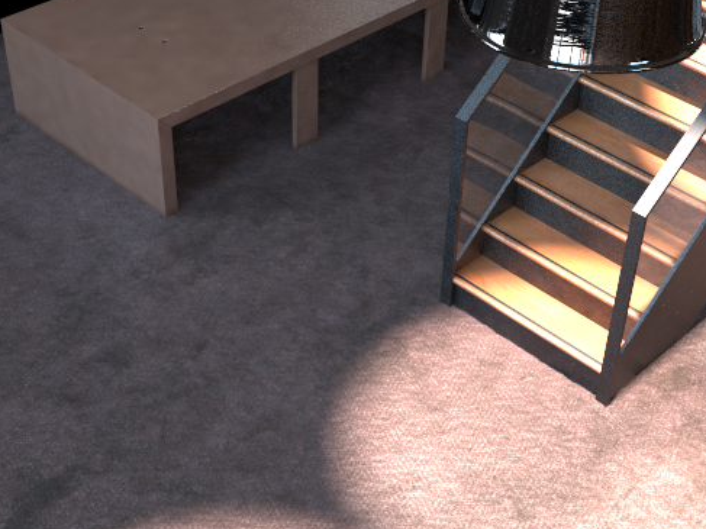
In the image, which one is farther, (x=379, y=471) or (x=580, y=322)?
(x=580, y=322)

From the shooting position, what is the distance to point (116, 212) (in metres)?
8.13

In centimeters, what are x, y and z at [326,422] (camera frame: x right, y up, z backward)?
(-14, -83, -676)

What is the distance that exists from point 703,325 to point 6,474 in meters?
3.93

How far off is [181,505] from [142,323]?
136 centimetres

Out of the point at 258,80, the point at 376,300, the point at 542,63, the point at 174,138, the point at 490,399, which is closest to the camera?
the point at 542,63

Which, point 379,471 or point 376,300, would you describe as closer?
point 379,471

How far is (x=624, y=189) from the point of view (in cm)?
720

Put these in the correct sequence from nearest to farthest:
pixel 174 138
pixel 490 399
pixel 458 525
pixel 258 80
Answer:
pixel 458 525 < pixel 490 399 < pixel 258 80 < pixel 174 138

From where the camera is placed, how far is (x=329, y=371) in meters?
7.05

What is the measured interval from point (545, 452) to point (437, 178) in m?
2.46

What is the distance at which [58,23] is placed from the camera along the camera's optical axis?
8.48 m

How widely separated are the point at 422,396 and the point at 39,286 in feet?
7.75

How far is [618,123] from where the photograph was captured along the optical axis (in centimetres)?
736

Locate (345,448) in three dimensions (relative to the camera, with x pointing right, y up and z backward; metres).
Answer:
(-0.04, -0.94, -6.61)

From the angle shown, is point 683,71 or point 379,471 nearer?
point 379,471

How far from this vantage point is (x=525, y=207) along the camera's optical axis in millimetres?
7472

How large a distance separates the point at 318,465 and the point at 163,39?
3.26 meters

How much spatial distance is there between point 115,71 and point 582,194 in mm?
2996

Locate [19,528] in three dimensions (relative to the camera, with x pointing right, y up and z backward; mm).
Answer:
(-1584, -1254, -6182)

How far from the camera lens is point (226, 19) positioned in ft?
28.2

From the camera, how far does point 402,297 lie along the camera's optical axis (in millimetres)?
7547

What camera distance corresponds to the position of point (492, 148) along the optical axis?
279 inches
